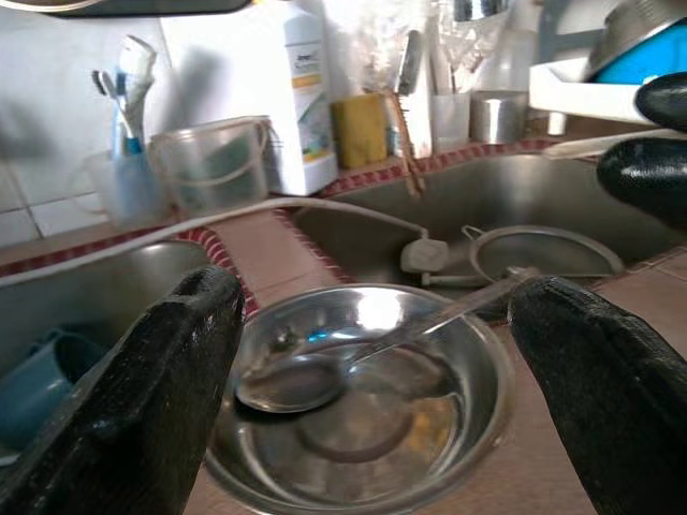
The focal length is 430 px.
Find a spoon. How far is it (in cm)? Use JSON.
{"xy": [298, 383], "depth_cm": 22.8}
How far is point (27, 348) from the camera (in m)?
0.447
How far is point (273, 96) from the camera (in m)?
0.472
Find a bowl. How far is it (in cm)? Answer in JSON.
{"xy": [421, 413], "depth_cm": 21.0}
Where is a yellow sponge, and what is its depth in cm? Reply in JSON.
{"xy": [359, 117], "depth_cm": 58.2}
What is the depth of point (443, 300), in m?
0.244
